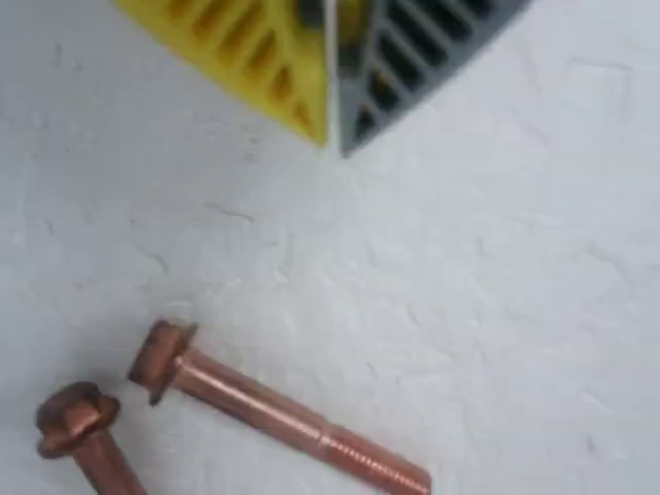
> what is distance of point [594, 320] to the camera
Report lengths in cm.
20 cm
> Using depth, how far is point [226, 265] from point [137, 431], in cm?
8 cm
> For this image, determine the depth of point [226, 265]. Report lengths in cm.
19 cm
> How far is point [502, 470] from point [435, 301], in cm?
7 cm
